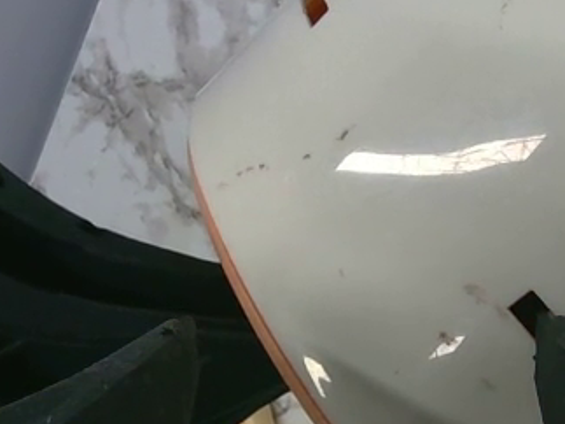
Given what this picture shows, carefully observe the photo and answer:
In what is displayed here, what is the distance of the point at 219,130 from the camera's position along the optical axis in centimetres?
21.0

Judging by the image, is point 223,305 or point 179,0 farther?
point 179,0

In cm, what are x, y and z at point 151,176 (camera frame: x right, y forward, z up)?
(-11.0, 61.8, 3.0)

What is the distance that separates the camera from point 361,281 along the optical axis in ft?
0.53

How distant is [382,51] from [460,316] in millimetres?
68

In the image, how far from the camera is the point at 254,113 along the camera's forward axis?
0.653 ft

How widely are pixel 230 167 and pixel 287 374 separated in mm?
61

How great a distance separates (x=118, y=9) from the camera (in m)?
0.69

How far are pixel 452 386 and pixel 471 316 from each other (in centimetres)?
1.7

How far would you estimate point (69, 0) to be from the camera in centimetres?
74.5

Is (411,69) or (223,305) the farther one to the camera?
(223,305)

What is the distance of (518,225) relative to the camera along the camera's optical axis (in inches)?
5.58

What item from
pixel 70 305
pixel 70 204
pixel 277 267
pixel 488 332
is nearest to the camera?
pixel 488 332

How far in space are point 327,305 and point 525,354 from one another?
1.93 inches

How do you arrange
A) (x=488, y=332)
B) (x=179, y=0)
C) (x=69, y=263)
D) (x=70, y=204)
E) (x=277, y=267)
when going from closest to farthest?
(x=488, y=332), (x=277, y=267), (x=69, y=263), (x=179, y=0), (x=70, y=204)

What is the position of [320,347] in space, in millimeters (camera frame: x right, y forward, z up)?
(10, 167, -33)

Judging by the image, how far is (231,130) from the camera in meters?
0.20

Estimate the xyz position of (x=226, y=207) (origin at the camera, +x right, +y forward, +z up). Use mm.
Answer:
(-15, 194, 1)

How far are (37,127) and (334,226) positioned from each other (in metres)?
0.67

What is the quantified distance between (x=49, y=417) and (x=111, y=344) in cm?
10.0

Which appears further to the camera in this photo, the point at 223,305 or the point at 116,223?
the point at 116,223

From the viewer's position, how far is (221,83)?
0.23m

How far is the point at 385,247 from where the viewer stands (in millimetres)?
159
